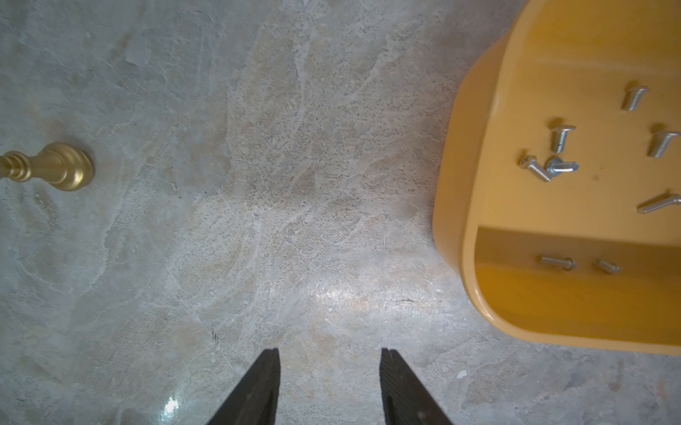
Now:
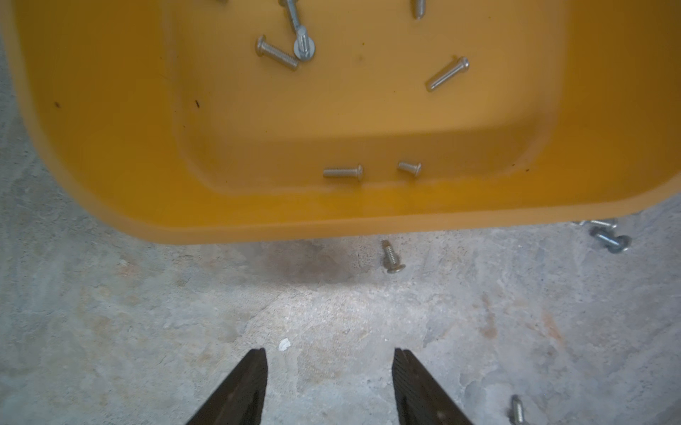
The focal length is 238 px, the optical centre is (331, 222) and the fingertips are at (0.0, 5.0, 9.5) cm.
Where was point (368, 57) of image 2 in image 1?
[602, 178]
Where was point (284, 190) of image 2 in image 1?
[506, 267]
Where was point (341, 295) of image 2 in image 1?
[516, 346]
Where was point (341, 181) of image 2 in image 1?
[550, 268]
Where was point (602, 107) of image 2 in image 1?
out of view
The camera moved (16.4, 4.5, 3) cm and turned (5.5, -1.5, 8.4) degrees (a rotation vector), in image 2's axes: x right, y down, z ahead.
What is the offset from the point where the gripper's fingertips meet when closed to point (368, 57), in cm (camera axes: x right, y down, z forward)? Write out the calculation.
Same point in image 1: (602, 178)
Lens distortion: small
With the camera's turn undone = (602, 178) rotated by (-5.5, 1.5, -8.4) degrees = (603, 161)
Parallax in x = 603 - 368 = 235 px
Pixels from centre = 603 - 331 = 272 px
Depth = (focal length * move right - pixels from centre * move ahead) / parallax = (238 * 16.4 - 272 * 3) / 235 = (3903.2 - 816) / 235 = 3087.2 / 235 = 13.1 cm
Right of the camera ~ 2.0 cm
Down from the camera ~ -8.6 cm
From the fingertips = (right, down, depth) - fingertips = (2.0, -8.6, 13.1) - (0.0, 5.0, 9.5) = (2.0, -13.6, 3.6) cm
Between the fingers? no
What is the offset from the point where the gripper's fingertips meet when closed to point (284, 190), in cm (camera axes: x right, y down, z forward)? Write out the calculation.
Same point in image 1: (506, 267)
Lens distortion: small
With the camera's turn undone = (506, 267) rotated by (-5.5, 1.5, -8.4) degrees = (526, 264)
Parallax in x = 526 - 284 = 242 px
Pixels from centre = 526 - 331 = 195 px
Depth = (focal length * move right - pixels from centre * move ahead) / parallax = (238 * 16.4 - 195 * 3) / 242 = (3903.2 - 585) / 242 = 3318.2 / 242 = 13.7 cm
Right of the camera = (x - centre x) * depth / focal length = (284 - 331) * 13.7 / 238 = -2.7 cm
Down from the camera = (y - centre y) * depth / focal length = (190 - 222) * 13.7 / 238 = -1.8 cm
From the fingertips = (right, down, depth) - fingertips = (-2.7, -1.8, 13.7) - (0.0, 5.0, 9.5) = (-2.7, -6.8, 4.2) cm
Between the fingers? no
